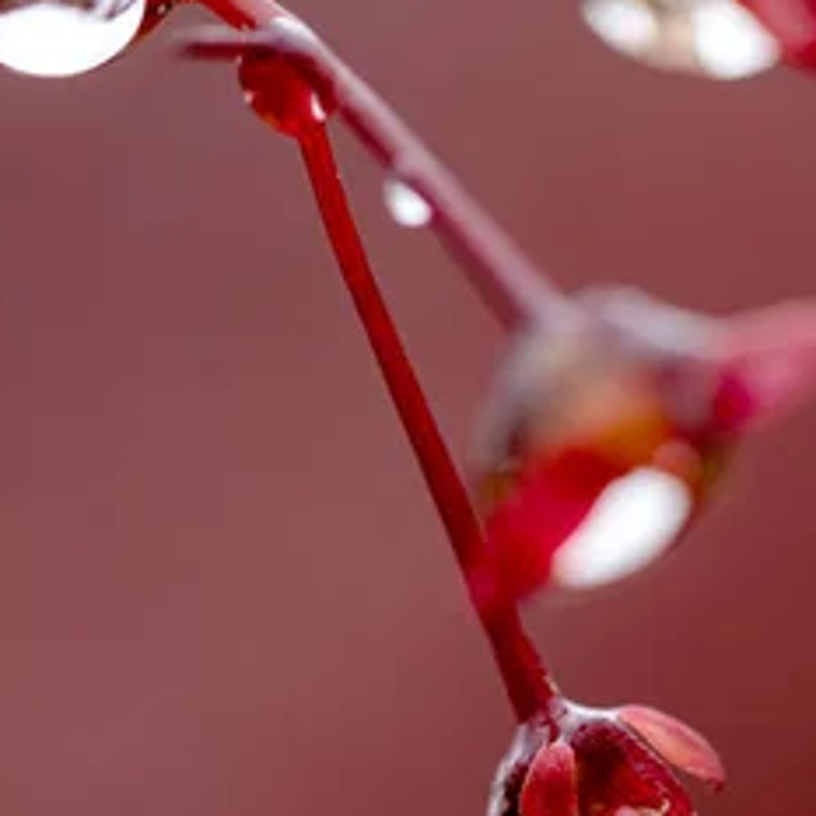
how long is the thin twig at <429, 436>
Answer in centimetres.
1
